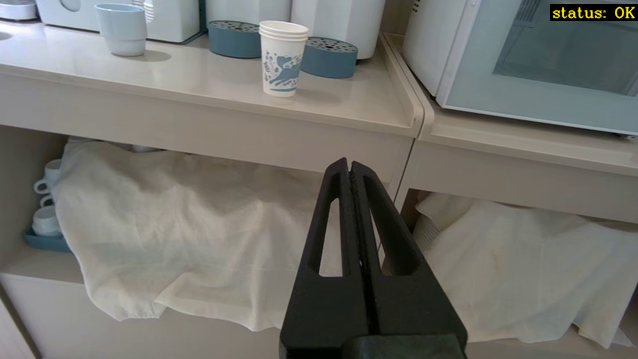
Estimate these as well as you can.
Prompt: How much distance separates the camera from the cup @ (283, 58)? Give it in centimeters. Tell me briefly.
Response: 51.3 centimetres, roughly.

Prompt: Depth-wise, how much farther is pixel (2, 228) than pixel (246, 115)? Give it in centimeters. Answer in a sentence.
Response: Pixel (2, 228) is farther by 24.5 centimetres.

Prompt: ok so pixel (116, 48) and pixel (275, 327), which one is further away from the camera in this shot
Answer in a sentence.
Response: Pixel (275, 327) lies farther out.

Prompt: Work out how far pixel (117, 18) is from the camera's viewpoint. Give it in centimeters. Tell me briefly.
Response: 57.7 centimetres.

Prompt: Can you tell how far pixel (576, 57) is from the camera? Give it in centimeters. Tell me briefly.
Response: 54.6 centimetres or so.

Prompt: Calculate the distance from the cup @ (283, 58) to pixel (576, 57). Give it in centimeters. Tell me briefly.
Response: About 45.7 centimetres apart.

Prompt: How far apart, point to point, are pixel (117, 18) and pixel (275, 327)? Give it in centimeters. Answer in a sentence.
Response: My estimate is 68.3 centimetres.

